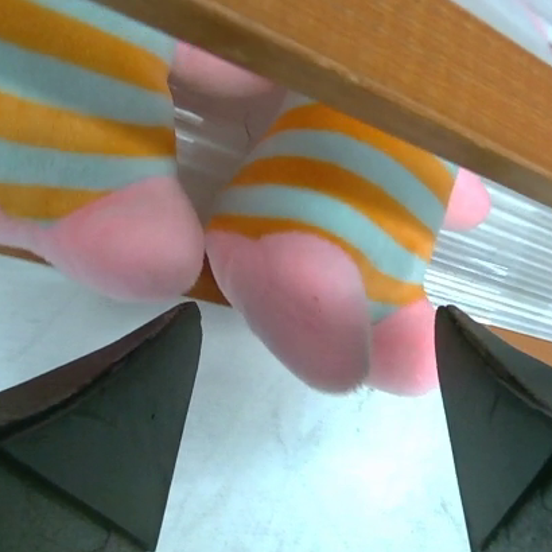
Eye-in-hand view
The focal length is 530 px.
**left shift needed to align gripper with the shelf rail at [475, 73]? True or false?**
false

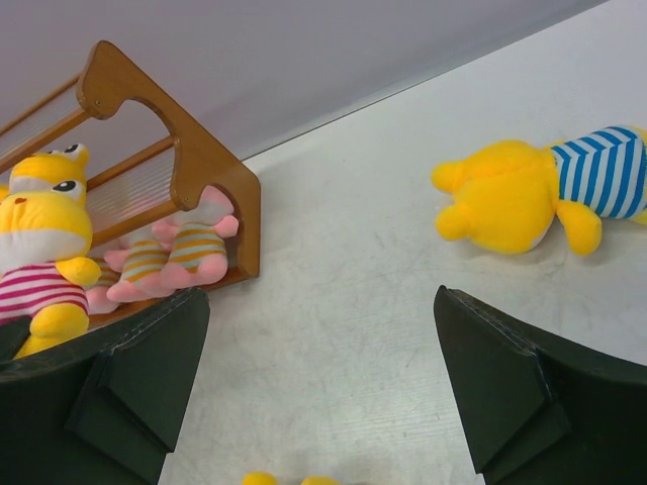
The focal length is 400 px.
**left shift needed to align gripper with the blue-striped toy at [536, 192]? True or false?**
false

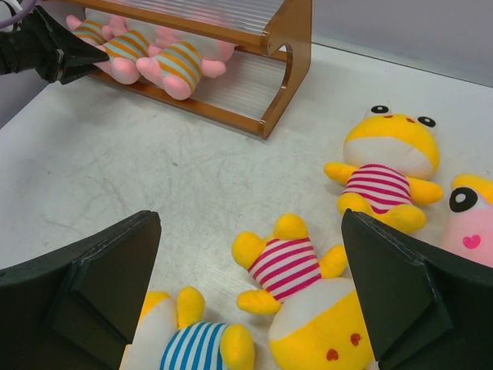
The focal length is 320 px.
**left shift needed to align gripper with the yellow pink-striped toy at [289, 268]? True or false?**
false

